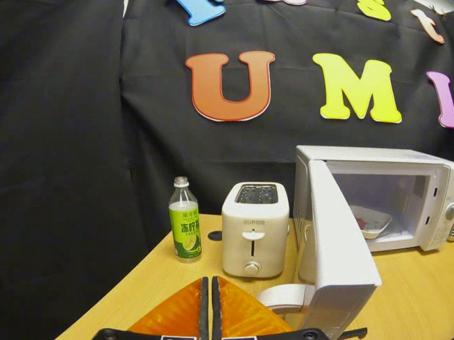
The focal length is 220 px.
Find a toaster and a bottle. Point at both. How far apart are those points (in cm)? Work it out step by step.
Toaster: at (255, 229), depth: about 34.3 cm
Bottle: at (185, 221), depth: about 40.1 cm
Difference across the image: about 12.0 cm
Depth difference = 40.1 - 34.3 = 5.8 cm
Distance = sqrt(difference across the image^2 + depth difference^2) = sqrt(12.0^2 + 5.8^2) = 13.3 cm
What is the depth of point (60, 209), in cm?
52.4
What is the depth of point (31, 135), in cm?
43.1
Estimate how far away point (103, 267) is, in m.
0.644
